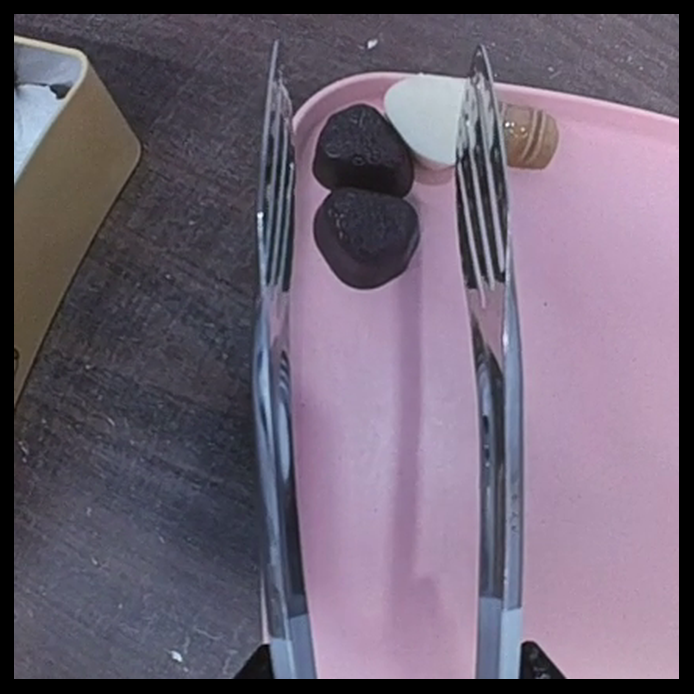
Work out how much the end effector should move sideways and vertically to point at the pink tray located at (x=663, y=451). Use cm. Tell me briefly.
You'd go 9.2 cm right and 0.0 cm up.
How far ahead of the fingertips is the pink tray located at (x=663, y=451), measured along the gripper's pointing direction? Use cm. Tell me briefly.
Close to 7.9 cm.
